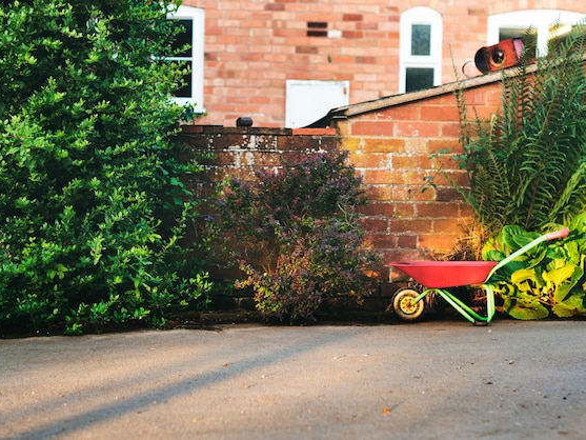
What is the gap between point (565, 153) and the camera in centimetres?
777

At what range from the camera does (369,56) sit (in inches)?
546

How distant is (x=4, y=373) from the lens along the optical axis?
17.5ft

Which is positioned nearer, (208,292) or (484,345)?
(484,345)

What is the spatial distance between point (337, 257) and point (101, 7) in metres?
2.67

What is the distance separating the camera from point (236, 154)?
7980 mm

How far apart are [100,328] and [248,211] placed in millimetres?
1489

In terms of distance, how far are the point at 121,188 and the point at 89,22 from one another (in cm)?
131

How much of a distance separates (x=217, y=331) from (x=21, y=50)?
2.51 metres

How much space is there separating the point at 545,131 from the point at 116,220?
360 cm

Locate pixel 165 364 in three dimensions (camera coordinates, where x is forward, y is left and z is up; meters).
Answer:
(5.56, 0.77, -0.88)

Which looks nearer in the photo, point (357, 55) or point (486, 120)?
point (486, 120)

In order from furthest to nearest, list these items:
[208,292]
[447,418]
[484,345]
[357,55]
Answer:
[357,55]
[208,292]
[484,345]
[447,418]

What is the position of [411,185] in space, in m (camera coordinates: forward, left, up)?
(8.15, -1.06, 0.30)

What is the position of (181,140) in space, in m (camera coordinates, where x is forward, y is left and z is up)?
(7.91, 0.96, 0.69)

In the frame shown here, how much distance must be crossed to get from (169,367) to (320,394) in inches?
45.5

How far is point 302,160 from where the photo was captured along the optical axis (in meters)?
7.53

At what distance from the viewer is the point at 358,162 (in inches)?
318

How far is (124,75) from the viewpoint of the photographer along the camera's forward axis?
706 cm

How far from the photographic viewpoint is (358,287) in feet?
24.3

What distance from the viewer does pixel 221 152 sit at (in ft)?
26.2

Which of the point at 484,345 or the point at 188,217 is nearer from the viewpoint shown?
the point at 484,345

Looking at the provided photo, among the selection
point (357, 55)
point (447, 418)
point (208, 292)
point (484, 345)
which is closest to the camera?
point (447, 418)
